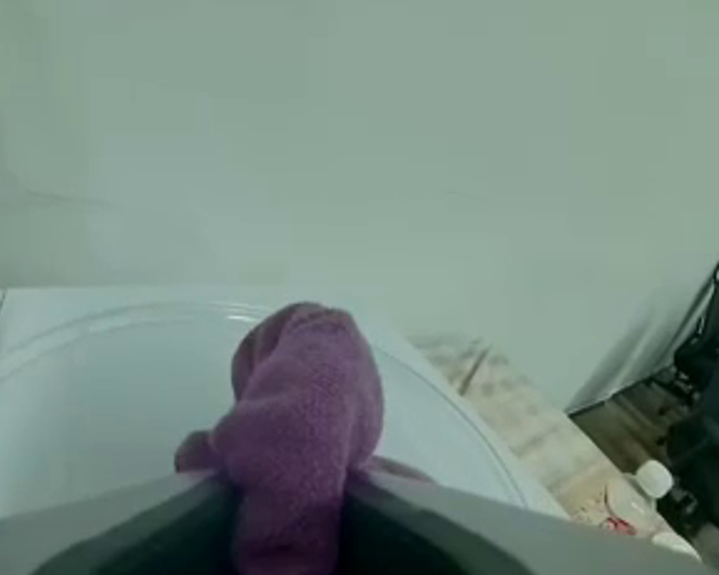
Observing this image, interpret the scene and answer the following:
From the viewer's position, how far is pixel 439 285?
2.734 ft

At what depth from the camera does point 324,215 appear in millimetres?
598

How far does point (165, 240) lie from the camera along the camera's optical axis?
0.481 m

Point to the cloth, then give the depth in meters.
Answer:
(297, 479), 0.082 meters

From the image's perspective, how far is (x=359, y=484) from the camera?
90 millimetres

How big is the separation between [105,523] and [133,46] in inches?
18.95

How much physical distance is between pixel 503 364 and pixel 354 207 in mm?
479

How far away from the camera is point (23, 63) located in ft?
0.917

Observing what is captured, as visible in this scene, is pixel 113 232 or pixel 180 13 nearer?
pixel 180 13

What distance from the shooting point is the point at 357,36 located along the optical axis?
471 mm

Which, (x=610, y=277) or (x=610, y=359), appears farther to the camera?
(x=610, y=359)

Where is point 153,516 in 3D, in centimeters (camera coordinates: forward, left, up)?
(6.4, 4.2, -4.9)

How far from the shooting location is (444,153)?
65.3 centimetres

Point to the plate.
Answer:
[78, 384]

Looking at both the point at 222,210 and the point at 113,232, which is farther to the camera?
the point at 222,210

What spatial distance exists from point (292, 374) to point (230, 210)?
1.527ft

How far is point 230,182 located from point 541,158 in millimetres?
666

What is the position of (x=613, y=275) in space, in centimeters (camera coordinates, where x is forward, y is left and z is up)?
(133.1, -96.1, 4.7)

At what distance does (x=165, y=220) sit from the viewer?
0.468 meters
